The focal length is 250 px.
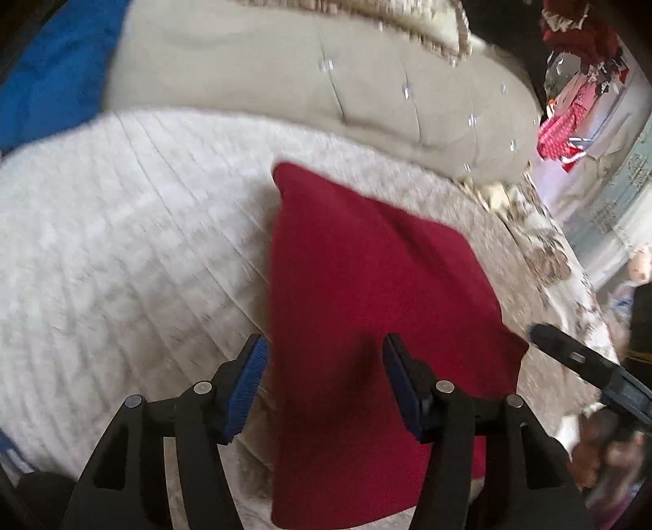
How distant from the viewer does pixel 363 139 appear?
42.7 cm

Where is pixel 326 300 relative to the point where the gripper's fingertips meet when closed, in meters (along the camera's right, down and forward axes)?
(0.001, -0.020, 0.003)

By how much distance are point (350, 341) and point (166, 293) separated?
0.451 feet

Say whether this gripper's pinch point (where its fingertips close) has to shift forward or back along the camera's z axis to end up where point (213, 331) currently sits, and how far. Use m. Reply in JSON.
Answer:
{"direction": "forward", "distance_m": 0.027}

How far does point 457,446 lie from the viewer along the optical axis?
0.048 metres

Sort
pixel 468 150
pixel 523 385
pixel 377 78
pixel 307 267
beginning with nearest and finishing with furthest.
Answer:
pixel 307 267 < pixel 523 385 < pixel 377 78 < pixel 468 150

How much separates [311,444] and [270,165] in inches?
11.51

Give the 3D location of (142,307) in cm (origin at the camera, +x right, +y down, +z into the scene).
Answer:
(-13.4, 2.5, 14.5)

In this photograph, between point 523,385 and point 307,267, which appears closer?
point 307,267

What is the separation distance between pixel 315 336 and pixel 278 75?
0.419m

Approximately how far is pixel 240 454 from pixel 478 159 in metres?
0.645

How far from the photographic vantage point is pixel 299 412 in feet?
0.355

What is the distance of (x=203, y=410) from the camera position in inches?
2.59

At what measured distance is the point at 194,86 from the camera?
309 mm

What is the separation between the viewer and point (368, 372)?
0.120 meters

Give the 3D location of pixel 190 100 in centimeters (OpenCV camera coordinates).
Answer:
(-25.0, -31.6, 32.9)

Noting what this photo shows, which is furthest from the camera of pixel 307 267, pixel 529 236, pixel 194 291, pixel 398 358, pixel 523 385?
pixel 529 236

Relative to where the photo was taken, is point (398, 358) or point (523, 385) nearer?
point (398, 358)

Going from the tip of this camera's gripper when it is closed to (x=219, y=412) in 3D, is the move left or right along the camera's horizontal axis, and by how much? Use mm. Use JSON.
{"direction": "left", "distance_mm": 34}

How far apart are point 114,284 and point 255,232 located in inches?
5.31

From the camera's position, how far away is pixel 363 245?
16.3cm

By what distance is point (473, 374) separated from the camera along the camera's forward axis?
5.28 inches

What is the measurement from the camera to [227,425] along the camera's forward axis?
0.063 metres

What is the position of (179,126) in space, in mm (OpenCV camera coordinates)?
(-221, -220, 283)

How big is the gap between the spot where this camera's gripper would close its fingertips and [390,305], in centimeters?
4.6

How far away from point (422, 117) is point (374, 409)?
0.476m

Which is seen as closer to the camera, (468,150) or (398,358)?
(398,358)
